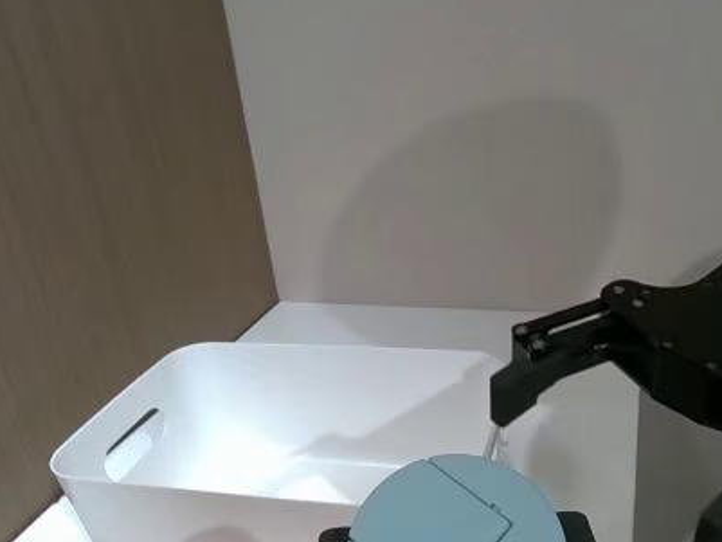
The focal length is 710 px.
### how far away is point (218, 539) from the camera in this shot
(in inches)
18.0 inches.

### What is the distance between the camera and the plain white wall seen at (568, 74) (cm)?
74.0 centimeters.

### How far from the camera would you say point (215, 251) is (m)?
0.861 meters.

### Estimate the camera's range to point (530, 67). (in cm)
75.1 centimeters.

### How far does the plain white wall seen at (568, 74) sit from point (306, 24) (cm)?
29.9 centimeters.

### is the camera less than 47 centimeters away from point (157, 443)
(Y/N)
N.

